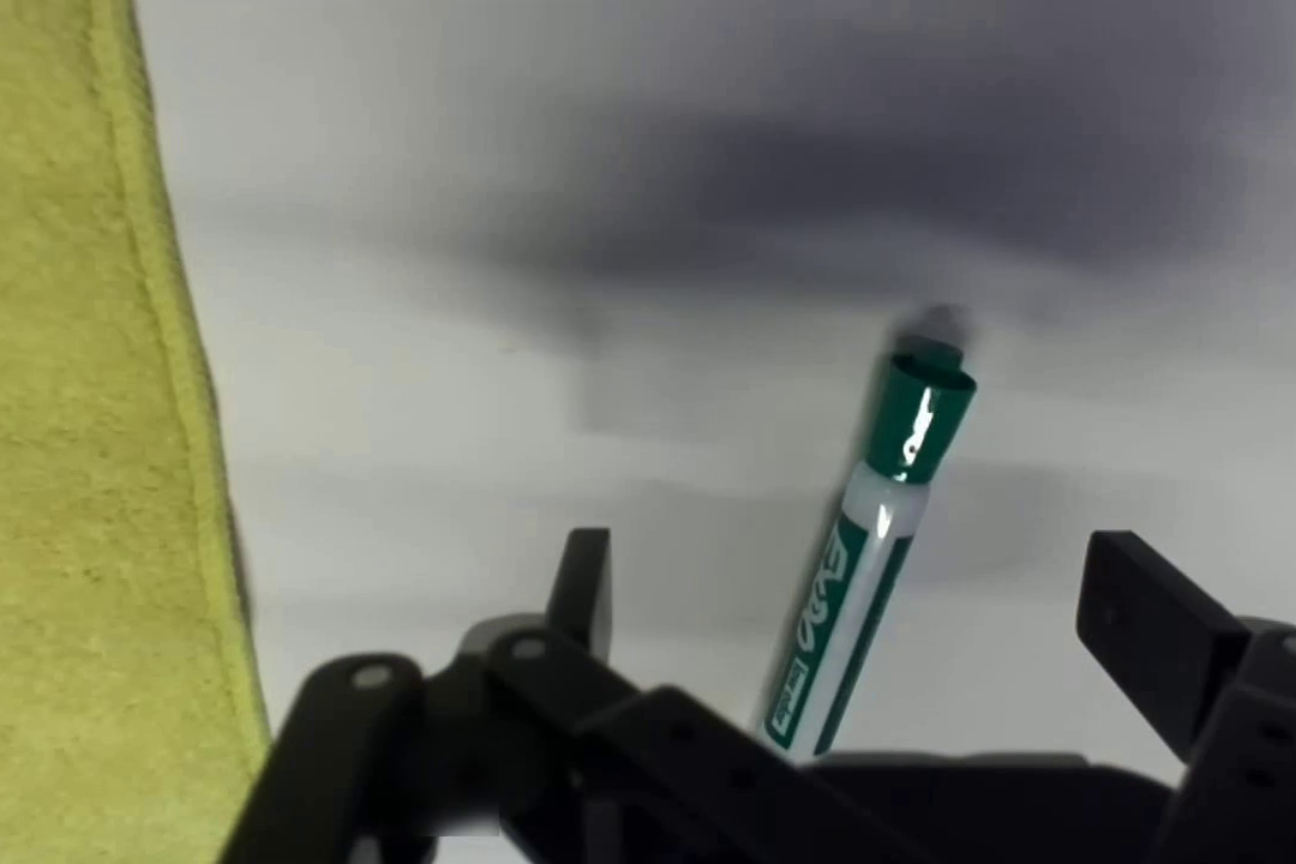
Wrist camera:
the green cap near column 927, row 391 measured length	31 mm.
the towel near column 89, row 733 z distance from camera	207 mm.
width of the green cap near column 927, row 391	17 mm.
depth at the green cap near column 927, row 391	180 mm.
